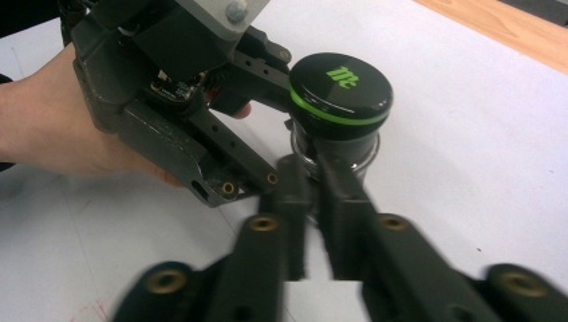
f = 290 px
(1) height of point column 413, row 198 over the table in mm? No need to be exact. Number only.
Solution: 0
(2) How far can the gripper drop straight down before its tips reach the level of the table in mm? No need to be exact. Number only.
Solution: 91
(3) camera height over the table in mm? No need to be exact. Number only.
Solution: 191
